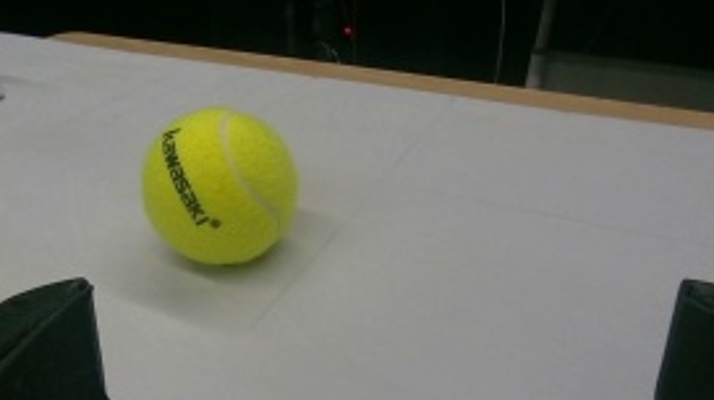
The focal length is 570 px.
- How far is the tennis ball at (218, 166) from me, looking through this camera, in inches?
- 8.3 inches
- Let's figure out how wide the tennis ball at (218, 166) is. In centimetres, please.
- 6.1 centimetres
